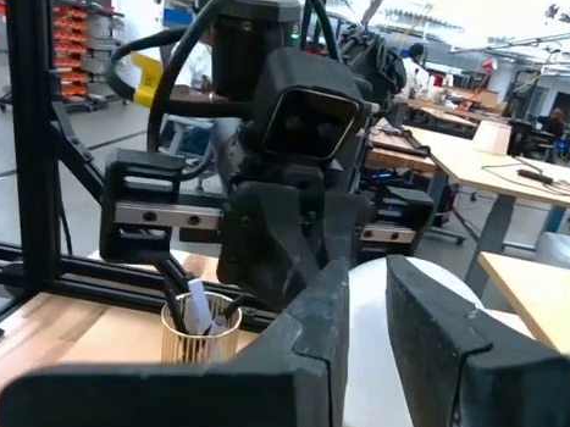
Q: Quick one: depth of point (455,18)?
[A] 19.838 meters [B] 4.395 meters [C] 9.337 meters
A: B
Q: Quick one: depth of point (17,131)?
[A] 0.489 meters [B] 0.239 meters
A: A
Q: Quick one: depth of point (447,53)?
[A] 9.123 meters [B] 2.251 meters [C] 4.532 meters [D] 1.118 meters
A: C
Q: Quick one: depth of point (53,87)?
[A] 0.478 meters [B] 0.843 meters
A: A
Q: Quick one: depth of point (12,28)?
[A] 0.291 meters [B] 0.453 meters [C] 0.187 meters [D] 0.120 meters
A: B
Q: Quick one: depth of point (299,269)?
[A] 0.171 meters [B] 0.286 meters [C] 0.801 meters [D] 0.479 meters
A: A
